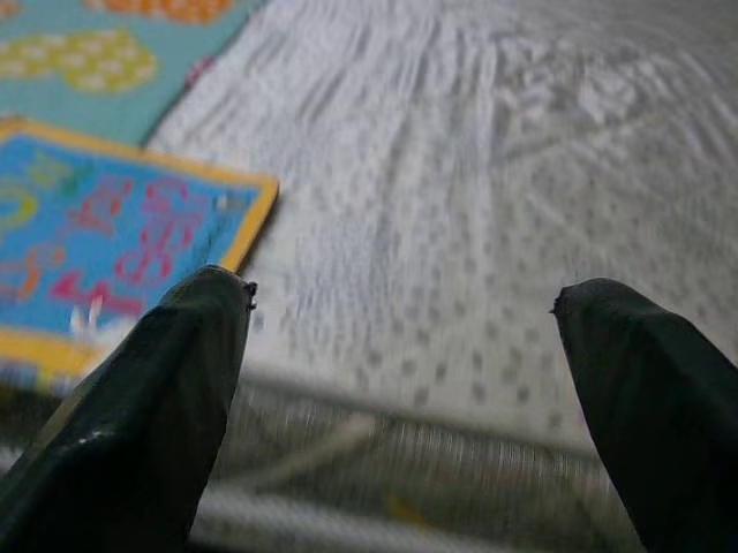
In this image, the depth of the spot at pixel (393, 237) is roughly 287 millimetres.
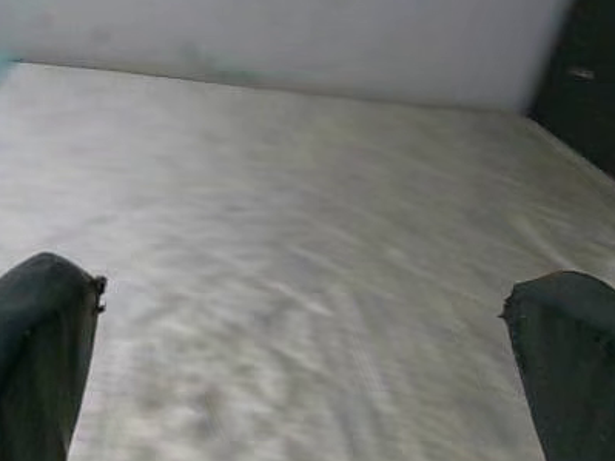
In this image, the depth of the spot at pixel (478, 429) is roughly 625 millimetres.
